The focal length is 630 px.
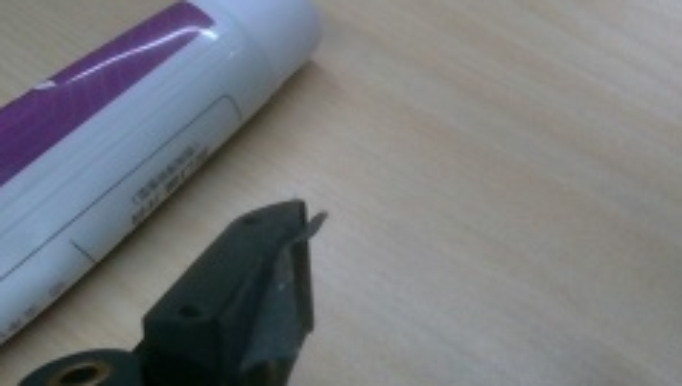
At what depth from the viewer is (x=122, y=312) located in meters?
0.145

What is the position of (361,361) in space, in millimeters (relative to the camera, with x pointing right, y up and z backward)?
(5, -35, -132)

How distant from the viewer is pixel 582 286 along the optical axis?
5.26 inches

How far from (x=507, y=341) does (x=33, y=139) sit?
0.343 feet

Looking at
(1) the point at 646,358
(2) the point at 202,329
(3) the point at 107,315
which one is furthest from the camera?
(3) the point at 107,315

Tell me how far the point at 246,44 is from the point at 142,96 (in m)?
0.025

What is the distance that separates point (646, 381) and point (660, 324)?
1.4 centimetres

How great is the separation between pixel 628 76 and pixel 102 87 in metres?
0.130

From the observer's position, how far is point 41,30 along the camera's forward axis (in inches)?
7.68

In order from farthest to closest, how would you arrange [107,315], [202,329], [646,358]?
1. [107,315]
2. [646,358]
3. [202,329]

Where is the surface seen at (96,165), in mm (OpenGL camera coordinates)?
(-49, 6, -137)

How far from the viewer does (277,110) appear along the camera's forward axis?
6.67 inches

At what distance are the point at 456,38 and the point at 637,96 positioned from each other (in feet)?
0.174

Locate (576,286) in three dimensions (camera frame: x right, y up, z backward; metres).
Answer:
(0.053, -0.021, -0.134)

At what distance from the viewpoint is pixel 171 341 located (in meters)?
0.068

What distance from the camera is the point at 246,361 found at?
7.3cm

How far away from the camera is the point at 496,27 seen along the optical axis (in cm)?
17.7

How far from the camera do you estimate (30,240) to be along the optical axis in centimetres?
13.4

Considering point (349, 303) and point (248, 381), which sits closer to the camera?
point (248, 381)

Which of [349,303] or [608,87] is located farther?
[608,87]

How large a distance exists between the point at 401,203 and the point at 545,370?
51mm

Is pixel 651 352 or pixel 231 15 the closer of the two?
pixel 651 352

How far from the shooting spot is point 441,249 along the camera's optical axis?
0.143m
